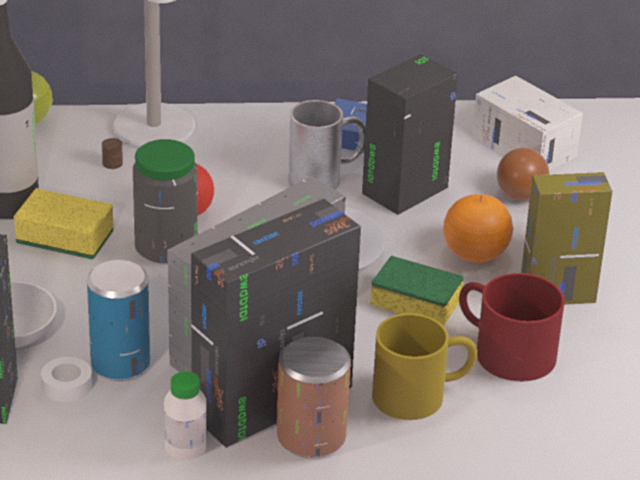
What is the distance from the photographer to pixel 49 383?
6.757ft

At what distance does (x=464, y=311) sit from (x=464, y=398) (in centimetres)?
12.1

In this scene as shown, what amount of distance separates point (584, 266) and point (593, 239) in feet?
0.13

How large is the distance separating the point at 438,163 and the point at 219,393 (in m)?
0.54

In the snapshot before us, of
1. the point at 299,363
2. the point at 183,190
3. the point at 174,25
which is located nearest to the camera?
the point at 299,363

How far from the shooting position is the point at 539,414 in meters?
2.07

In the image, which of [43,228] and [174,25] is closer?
[43,228]

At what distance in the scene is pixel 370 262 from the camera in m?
2.26

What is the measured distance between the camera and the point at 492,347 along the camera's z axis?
2.11 metres

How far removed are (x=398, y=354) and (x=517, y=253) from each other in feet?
1.17

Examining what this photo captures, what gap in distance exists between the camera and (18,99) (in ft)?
7.38

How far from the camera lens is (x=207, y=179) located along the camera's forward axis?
2327mm

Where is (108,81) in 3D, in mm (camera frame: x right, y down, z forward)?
(-320, -240, 2881)

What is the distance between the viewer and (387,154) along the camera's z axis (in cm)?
234.1

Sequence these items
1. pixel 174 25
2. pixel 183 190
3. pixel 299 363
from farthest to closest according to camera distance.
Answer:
pixel 174 25 → pixel 183 190 → pixel 299 363

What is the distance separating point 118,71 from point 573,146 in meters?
0.76

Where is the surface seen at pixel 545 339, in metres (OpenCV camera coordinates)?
(0.248, 0.109, 2.092)

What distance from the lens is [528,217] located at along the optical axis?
2.20 m

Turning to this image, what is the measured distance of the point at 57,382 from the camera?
2.06 m

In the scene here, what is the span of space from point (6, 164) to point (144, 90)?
0.63 metres

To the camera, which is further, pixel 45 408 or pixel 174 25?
pixel 174 25

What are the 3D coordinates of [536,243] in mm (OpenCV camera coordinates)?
(247, 4, 2177)
